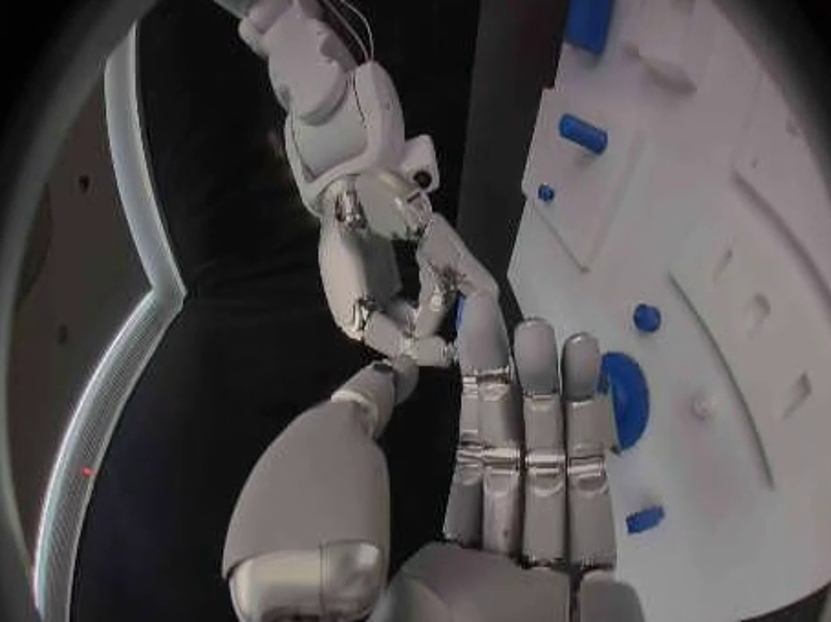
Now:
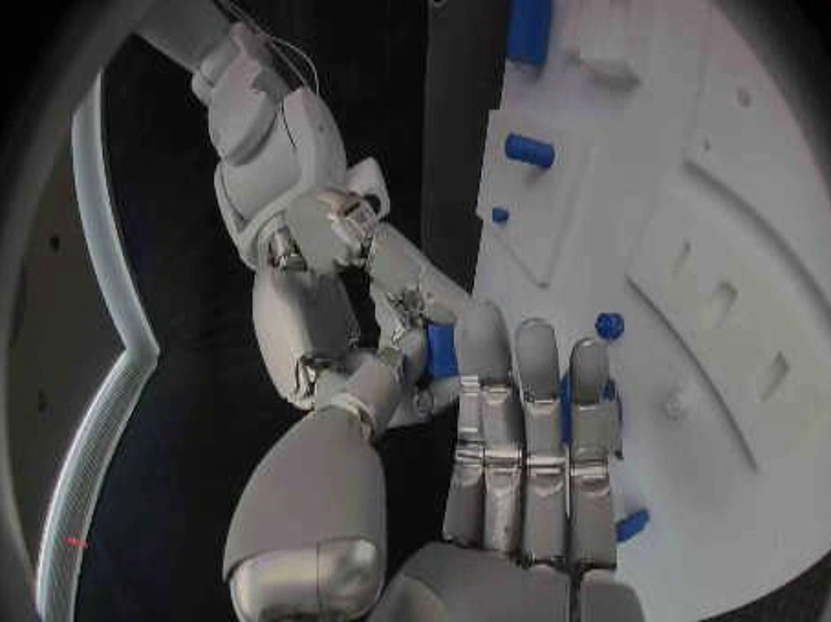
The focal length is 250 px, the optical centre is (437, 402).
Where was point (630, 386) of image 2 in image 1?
[661, 381]
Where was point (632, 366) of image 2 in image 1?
[664, 362]
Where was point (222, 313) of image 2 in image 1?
[253, 262]
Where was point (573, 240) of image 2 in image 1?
[619, 229]
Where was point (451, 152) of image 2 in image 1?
[498, 123]
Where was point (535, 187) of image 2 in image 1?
[584, 171]
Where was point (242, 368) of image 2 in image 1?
[271, 316]
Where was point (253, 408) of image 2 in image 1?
[279, 356]
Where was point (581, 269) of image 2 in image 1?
[623, 259]
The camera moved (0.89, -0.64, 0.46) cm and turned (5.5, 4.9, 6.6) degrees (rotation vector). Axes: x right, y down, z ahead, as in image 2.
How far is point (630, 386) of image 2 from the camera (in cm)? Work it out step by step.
In image 1: (661, 381)
Lens distortion: too large to triangulate
Depth ~ 13.3 cm
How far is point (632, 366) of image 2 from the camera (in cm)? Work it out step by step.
In image 1: (664, 362)
Lens distortion: too large to triangulate
Depth ~ 13.0 cm
